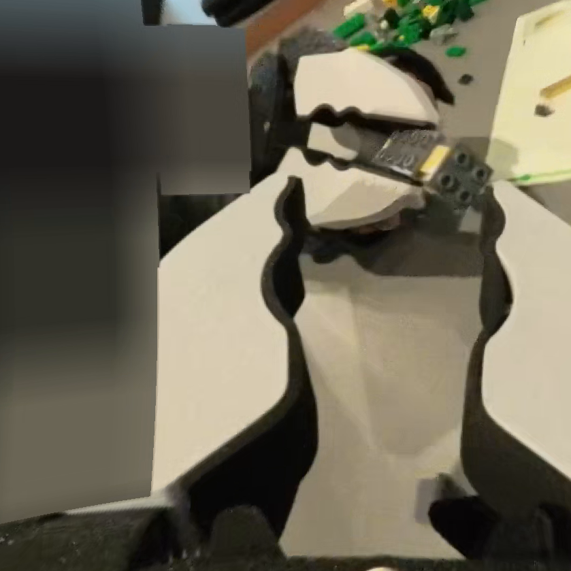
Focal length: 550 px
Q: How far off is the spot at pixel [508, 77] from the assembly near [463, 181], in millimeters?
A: ~234 mm
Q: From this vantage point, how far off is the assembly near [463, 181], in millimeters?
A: ~153 mm
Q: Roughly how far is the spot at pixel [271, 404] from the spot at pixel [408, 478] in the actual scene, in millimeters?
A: ~180 mm
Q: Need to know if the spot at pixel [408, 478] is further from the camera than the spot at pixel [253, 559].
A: Yes
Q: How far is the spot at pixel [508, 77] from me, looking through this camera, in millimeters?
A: ~336 mm
